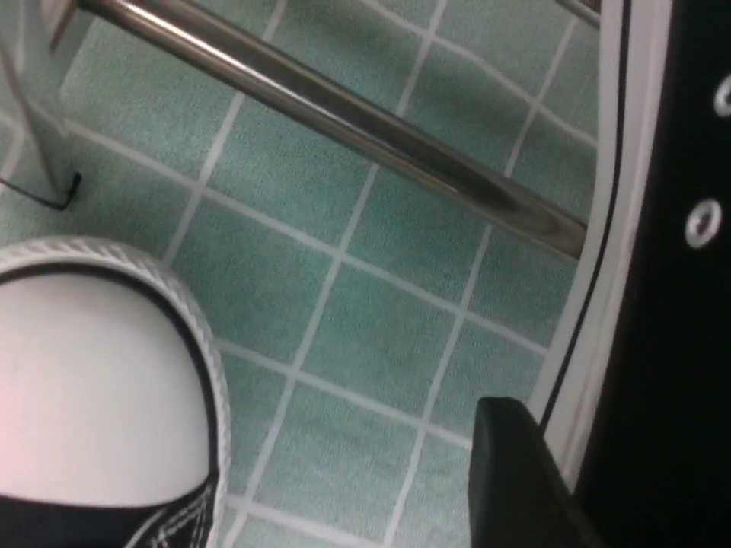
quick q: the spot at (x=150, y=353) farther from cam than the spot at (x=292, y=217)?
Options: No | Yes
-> No
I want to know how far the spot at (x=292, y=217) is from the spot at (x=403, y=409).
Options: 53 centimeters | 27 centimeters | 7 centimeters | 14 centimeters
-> 7 centimeters
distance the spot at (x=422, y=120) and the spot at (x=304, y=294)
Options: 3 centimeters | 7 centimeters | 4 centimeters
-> 7 centimeters
